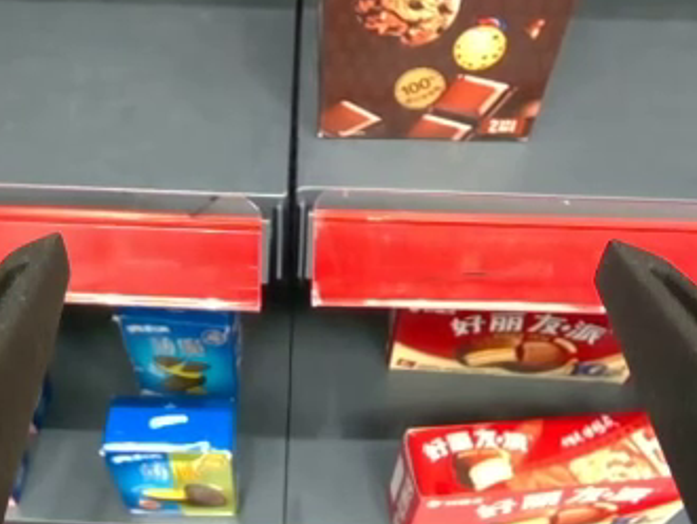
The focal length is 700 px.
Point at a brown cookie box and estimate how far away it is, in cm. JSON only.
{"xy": [463, 7], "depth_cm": 26.2}
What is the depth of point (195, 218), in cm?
28.3
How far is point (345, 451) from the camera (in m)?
0.638
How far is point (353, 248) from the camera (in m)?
0.290
